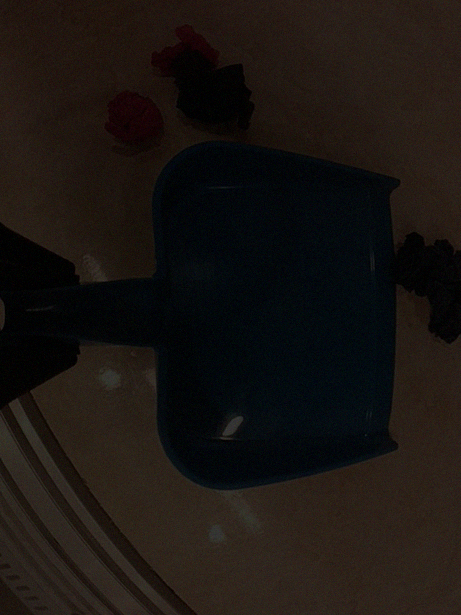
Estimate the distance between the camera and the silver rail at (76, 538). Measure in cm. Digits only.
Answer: 15.3
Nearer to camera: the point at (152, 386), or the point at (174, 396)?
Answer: point at (174, 396)
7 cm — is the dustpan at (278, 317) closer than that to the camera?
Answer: no
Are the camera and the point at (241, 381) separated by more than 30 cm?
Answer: no
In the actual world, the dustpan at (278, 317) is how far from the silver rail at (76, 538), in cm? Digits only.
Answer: 17.2
